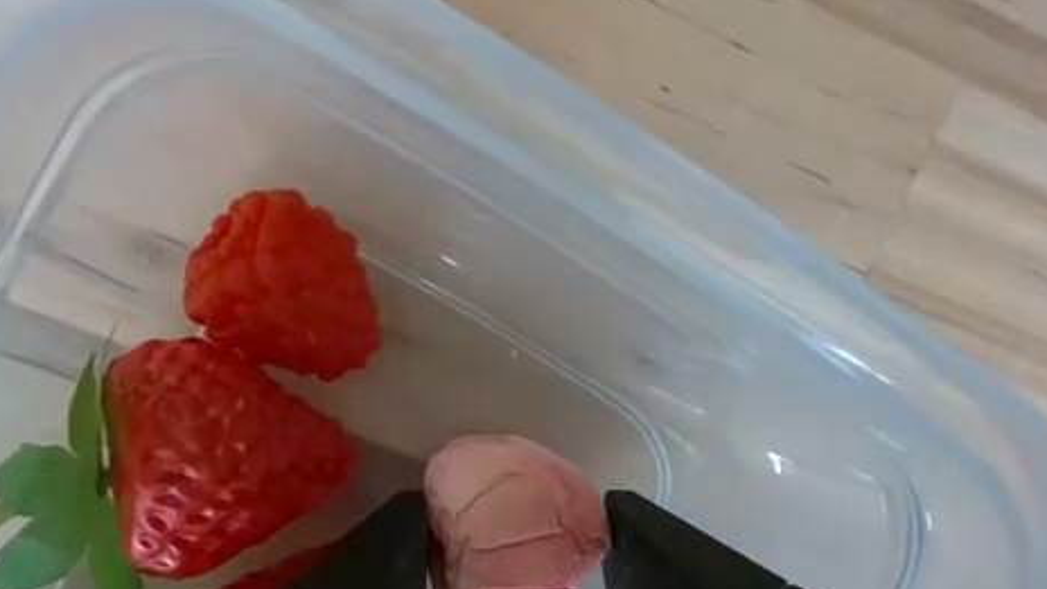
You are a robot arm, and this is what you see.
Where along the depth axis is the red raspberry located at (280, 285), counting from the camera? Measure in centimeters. 9.9 cm
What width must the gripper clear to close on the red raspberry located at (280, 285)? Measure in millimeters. 28 mm
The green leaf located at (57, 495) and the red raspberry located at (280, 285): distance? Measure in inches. 2.1 in
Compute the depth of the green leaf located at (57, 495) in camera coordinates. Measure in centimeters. 11.7 cm
